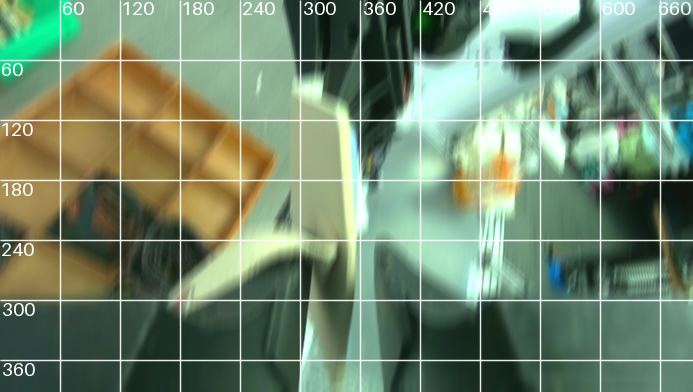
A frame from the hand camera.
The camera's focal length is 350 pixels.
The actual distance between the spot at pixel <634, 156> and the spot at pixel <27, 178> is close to 501.2 cm.
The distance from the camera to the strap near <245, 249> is 13.0 cm.
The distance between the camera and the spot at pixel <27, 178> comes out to 38.5 cm.
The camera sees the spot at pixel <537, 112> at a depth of 143.2 cm.
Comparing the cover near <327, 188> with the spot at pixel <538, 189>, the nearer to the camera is the cover near <327, 188>.
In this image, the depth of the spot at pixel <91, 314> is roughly 3.3 cm.
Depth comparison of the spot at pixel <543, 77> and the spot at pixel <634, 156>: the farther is the spot at pixel <634, 156>.
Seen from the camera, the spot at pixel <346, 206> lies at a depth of 12.0 cm.
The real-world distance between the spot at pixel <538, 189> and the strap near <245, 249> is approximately 379.5 cm.
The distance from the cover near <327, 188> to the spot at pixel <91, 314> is 10.1 cm.
